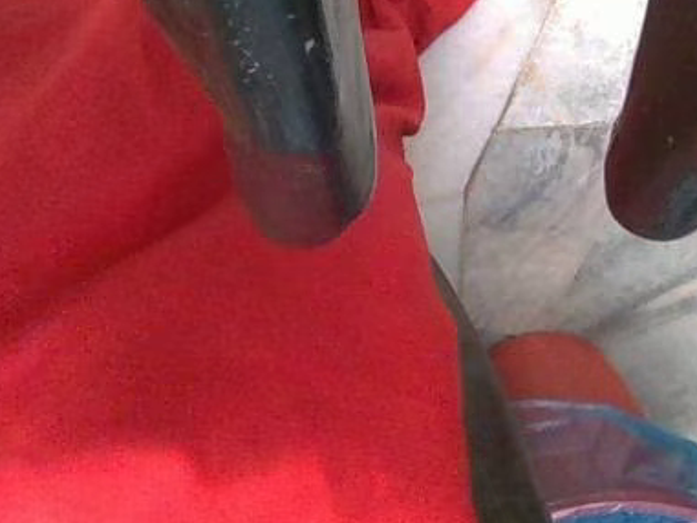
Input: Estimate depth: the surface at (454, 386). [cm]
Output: Approximately 27.9 centimeters.
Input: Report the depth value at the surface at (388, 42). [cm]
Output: 48.2 centimeters, roughly.
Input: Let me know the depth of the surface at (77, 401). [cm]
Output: Depth: 20.9 centimeters.
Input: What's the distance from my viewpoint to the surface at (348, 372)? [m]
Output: I'd say 0.252 meters.
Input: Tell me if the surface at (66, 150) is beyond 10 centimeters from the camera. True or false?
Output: true
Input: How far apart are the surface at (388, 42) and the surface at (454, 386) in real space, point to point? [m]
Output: Roughly 0.284 meters.
